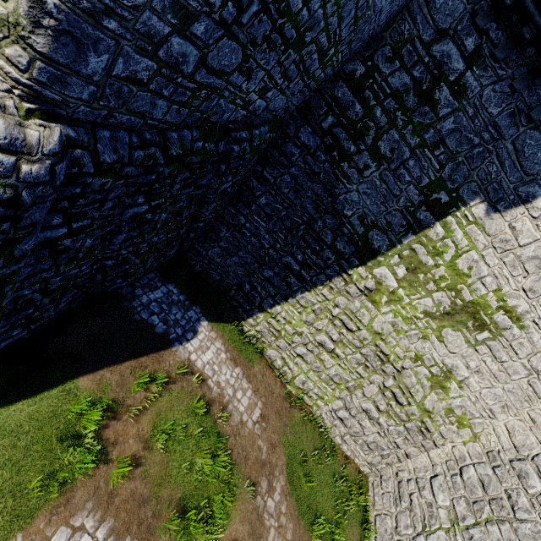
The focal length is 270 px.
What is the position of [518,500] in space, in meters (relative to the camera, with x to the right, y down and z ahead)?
(8.58, 7.93, 9.35)

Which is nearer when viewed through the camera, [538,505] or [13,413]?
[13,413]

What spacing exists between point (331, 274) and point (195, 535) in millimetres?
8646

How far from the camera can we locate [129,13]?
9.38 feet

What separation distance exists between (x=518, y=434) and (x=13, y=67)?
17236 mm

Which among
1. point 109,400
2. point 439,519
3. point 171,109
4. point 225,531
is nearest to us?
point 171,109

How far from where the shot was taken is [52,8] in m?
2.55

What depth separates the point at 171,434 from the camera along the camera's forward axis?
7262 millimetres

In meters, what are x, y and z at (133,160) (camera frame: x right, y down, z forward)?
(-2.37, -1.90, 4.66)

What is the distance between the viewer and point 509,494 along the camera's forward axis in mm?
9625

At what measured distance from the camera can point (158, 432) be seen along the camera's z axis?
268 inches

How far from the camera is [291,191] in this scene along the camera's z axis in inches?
396

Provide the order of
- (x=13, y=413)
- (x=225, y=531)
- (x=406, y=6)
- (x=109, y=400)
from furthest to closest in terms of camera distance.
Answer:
(x=406, y=6) > (x=225, y=531) > (x=109, y=400) > (x=13, y=413)

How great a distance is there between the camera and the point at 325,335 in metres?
11.5

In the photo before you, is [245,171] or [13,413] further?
[245,171]

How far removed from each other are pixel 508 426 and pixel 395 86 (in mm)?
13737

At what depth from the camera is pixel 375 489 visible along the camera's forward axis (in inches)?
500

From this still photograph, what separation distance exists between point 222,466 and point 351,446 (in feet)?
24.6

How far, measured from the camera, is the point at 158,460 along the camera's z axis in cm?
691

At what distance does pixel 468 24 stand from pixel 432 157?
346cm

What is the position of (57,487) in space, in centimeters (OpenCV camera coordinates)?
(-407, 413, 516)

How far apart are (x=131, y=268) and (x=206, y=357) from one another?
155 inches
